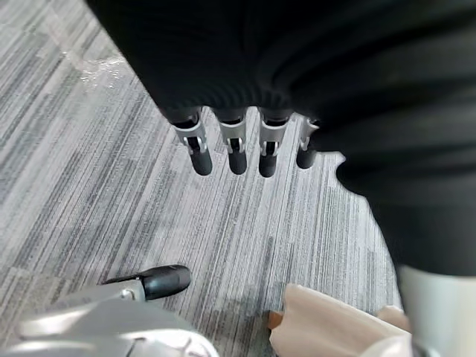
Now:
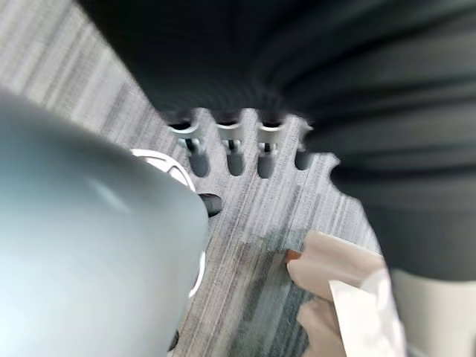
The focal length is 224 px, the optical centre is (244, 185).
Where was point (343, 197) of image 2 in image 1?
[316, 243]
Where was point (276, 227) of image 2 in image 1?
[253, 286]
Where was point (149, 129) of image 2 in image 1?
[103, 195]
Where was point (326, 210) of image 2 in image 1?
[302, 260]
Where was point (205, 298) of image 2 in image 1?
out of view
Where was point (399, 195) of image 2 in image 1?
on the gripper
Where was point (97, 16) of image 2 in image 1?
on the gripper
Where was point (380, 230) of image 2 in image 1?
on the gripper
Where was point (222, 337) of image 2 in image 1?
out of view
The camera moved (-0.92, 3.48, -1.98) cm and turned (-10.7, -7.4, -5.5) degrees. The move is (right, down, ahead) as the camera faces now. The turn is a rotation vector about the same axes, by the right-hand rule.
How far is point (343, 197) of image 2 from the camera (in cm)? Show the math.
Same point in image 1: (316, 243)
Lens distortion: small
Without the rotation = (316, 243) rotated by (10.7, 7.4, 5.5) degrees = (342, 210)
Shift in y = 210 - 197 = 13 px
Pixels from centre = 210 - 185 = 25 px
Depth = (focal length * move down - pixels from centre * move ahead) / shift = (224 * 3.48 - 25 * (-1.98)) / 13 = (779.52 - (-49.5)) / 13 = 829.02 / 13 = 63.8 cm
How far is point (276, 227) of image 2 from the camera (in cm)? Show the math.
Same point in image 1: (253, 286)
Lens distortion: small
Without the rotation = (253, 286) rotated by (10.7, 7.4, 5.5) degrees = (273, 242)
Shift in y = 242 - 227 = 15 px
Pixels from centre = 242 - 185 = 57 px
Depth = (focal length * move down - pixels from centre * move ahead) / shift = (224 * 3.48 - 57 * (-1.98)) / 15 = (779.52 - (-112.86)) / 15 = 892.38 / 15 = 59.5 cm
